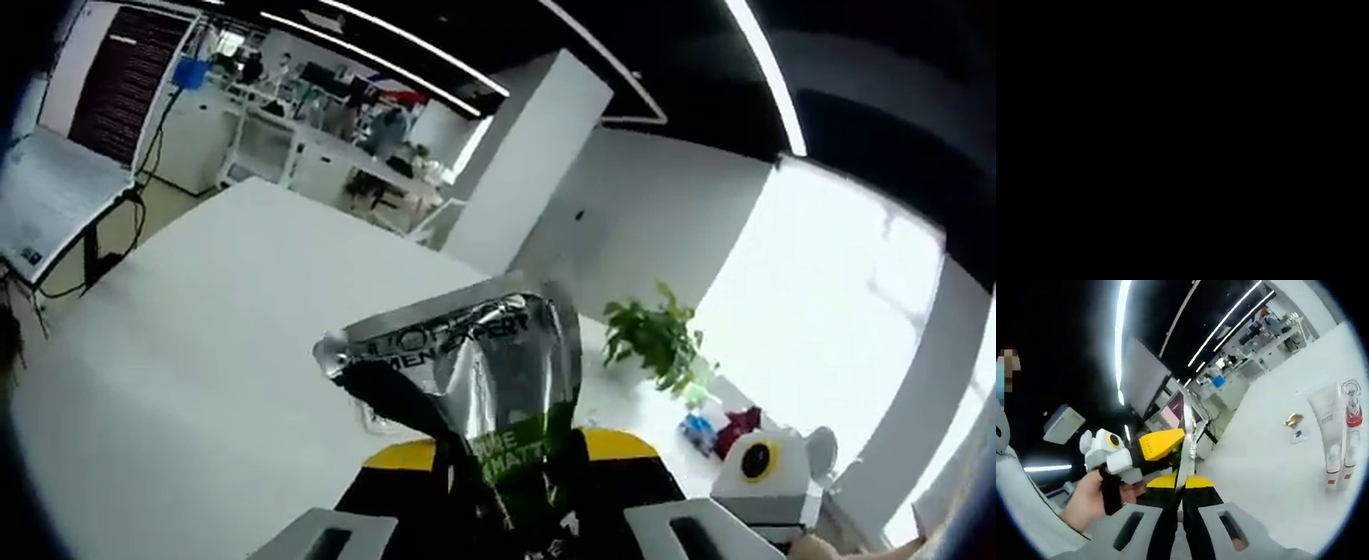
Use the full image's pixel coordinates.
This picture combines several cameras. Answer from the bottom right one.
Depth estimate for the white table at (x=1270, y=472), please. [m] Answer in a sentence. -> It's 0.25 m away.
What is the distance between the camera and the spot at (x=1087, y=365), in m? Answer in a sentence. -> The spot at (x=1087, y=365) sits about 1.64 m away.
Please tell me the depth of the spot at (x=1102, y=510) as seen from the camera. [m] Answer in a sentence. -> It's roughly 0.13 m from the lens.
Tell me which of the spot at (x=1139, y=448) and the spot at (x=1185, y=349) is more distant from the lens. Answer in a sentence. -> The spot at (x=1185, y=349) is more distant.
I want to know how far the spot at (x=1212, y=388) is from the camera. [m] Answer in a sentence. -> Its depth is about 3.11 m.
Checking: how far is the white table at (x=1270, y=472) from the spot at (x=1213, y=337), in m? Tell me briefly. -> roughly 4.88 m
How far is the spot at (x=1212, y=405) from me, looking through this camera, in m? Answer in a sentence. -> I'd estimate 3.40 m.
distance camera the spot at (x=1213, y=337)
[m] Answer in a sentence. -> I'd estimate 3.76 m.
